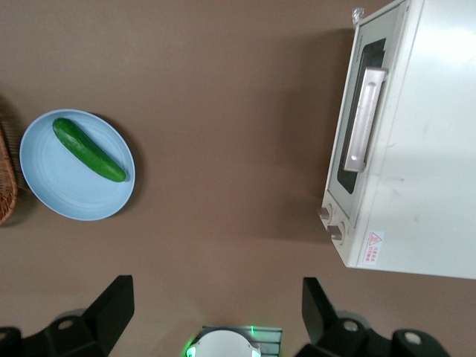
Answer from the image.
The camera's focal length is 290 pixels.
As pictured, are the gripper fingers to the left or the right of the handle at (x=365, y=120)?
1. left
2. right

1

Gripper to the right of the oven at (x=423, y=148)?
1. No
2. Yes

1

